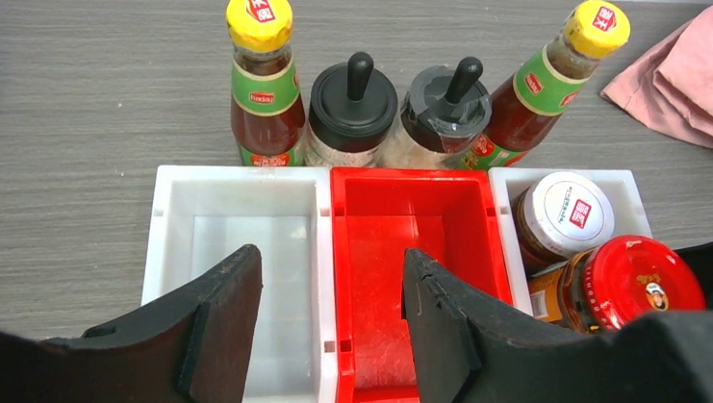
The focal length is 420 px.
The spot at pixel x=102, y=60 or the spot at pixel x=89, y=296, farther from camera?
=> spot at pixel x=102, y=60
Please report the distance between the lens and the spot at pixel x=306, y=31. I need it in cm. Digits only.
=> 44.1
how far behind the spot at pixel x=530, y=261, depth-wise, is the spot at pixel x=27, y=78, in cm? Digits only.
=> 6.5
Give the 3D distance separating the spot at pixel x=89, y=296 and the spot at pixel x=102, y=60. I need it in cm. Digits only.
=> 23.0
Work out how far the spot at pixel x=653, y=219 is from the camera's viewpoint. I need it in cm. Digits only.
=> 41.9
Could you estimate how far the spot at pixel x=221, y=340 is from the camera, in cm? Digits only.
=> 9.7
